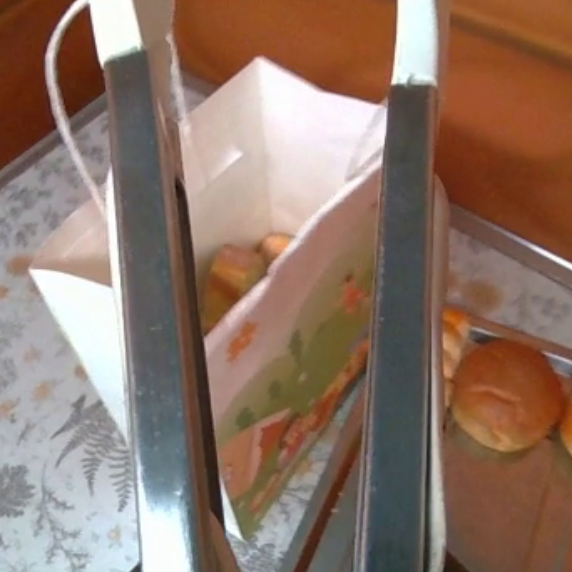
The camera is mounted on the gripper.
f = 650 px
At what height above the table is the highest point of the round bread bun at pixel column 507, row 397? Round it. 5 centimeters.
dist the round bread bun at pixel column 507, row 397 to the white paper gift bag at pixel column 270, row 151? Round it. 27 centimeters.
